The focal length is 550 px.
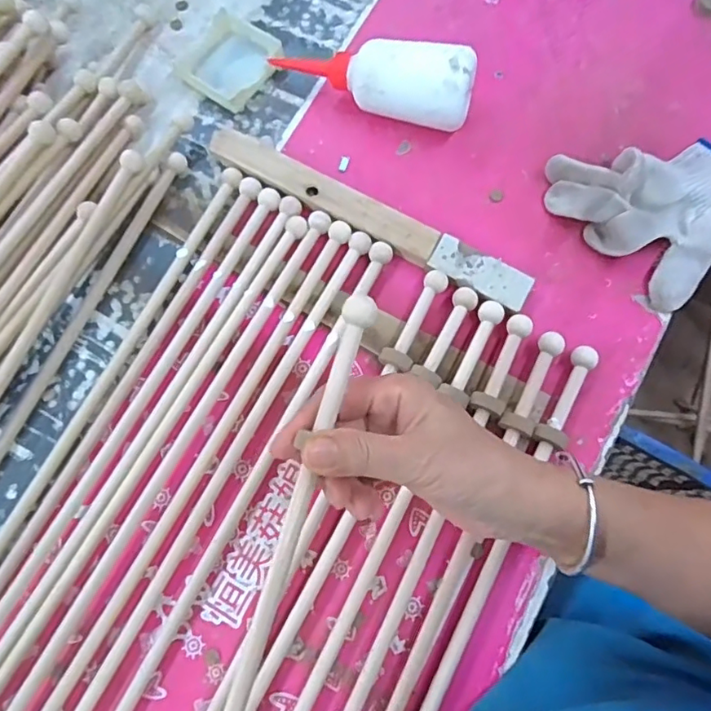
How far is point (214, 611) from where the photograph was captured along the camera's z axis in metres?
0.394

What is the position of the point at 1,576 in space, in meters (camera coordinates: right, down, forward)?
(-0.258, 0.161, 0.399)

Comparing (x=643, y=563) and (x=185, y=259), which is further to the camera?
(x=185, y=259)

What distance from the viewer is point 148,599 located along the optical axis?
0.394 meters

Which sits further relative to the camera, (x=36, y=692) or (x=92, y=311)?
(x=92, y=311)

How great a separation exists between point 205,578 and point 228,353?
16.9cm

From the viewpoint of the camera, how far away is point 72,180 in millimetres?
453

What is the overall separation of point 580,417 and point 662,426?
0.720 metres

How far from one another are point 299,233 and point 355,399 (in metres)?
0.195

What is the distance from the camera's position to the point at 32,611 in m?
0.393

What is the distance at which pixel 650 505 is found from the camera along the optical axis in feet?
0.967

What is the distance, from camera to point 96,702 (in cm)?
38.1

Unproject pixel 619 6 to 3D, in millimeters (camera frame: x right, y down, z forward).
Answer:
(240, -318, 499)

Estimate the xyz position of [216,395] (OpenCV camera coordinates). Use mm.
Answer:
(-109, 32, 431)

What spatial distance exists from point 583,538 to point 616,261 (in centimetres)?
24.5

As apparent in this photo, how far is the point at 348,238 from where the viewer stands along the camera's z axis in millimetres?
449

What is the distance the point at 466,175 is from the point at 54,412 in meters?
0.389

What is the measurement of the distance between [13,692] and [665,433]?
1.026 metres

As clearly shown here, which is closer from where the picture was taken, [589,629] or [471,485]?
[471,485]

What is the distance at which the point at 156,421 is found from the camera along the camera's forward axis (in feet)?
1.398

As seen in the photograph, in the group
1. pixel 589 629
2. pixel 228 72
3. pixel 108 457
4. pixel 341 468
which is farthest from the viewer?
pixel 228 72

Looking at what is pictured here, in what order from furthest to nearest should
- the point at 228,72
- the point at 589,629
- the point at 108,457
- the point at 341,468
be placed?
the point at 228,72
the point at 108,457
the point at 589,629
the point at 341,468

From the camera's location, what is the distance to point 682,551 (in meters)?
0.286
